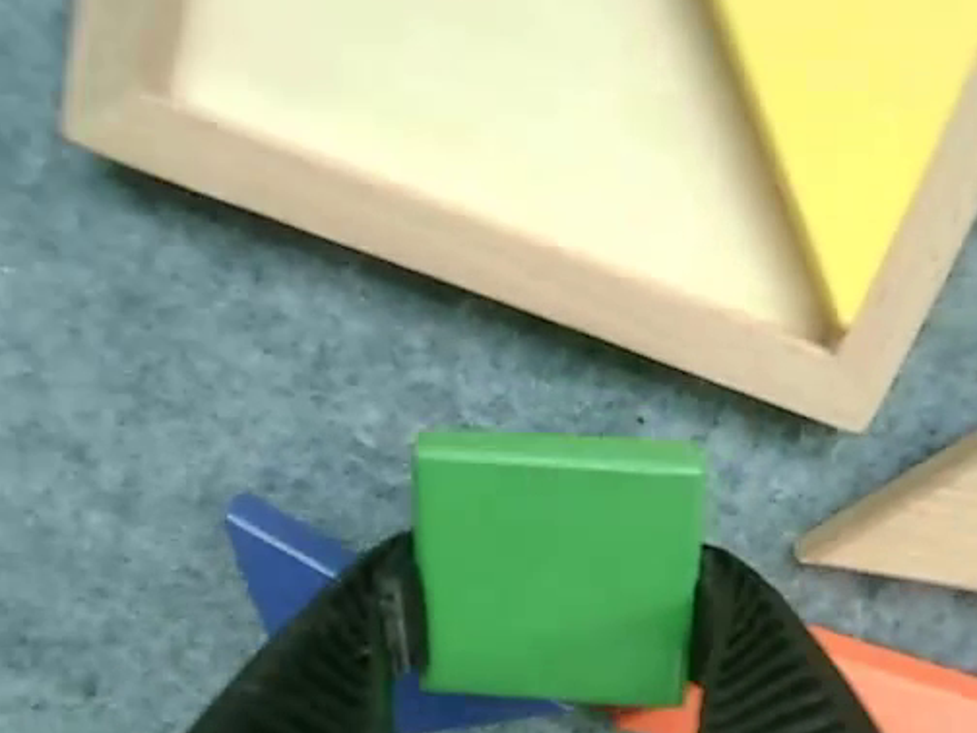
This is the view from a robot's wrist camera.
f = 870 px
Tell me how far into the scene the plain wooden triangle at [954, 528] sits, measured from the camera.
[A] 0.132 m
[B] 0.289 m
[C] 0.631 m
A
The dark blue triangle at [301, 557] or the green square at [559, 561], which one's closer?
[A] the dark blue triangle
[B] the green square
B
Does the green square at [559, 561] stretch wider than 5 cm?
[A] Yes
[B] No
B
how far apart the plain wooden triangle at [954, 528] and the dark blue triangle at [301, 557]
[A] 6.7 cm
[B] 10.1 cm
B
